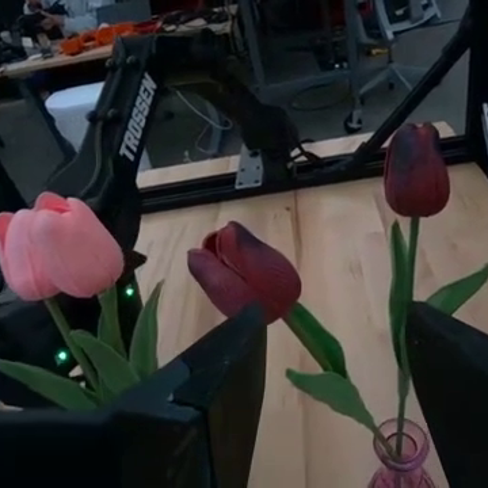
Q: What left-right shift would put the TCP in line with the dark red tulip at pixel (x=415, y=171)?
1) left by 4 cm
2) right by 4 cm
A: 2)
Q: The dark red tulip at pixel (x=415, y=171) — how far ahead of the fingertips along the approach axis?
1) 11 cm
2) 8 cm
A: 1)
Q: camera view, up or down, to get the fingers pointed at the dark red tulip at pixel (x=415, y=171)
1) up
2) down
A: 1)
